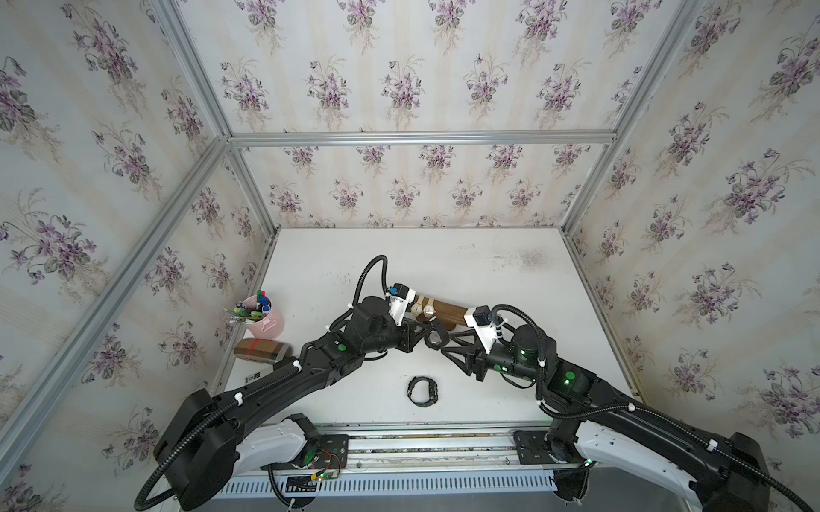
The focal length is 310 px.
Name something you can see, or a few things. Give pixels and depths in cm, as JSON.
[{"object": "black round bracelet watch", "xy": [433, 397], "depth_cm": 78.3}, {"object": "pink pen cup", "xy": [257, 312], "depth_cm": 84.2}, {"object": "slotted white cable duct", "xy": [222, 483], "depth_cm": 43.4}, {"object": "aluminium mounting rail", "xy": [475, 447], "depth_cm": 75.4}, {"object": "brown plaid case", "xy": [260, 350], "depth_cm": 86.6}]
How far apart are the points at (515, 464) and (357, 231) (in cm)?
90.3
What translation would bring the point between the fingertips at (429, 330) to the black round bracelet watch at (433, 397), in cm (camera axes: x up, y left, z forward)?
-17.3, -1.0, 2.1
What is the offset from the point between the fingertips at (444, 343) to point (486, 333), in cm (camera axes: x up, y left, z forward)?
4.0, -7.5, -7.9
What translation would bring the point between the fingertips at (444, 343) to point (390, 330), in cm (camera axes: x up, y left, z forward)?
3.6, 12.0, -2.6
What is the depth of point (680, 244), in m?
0.780
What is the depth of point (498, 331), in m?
0.618
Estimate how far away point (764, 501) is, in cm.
40.5
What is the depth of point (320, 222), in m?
1.229
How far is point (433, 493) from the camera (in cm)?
70.2
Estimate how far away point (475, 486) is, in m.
0.703
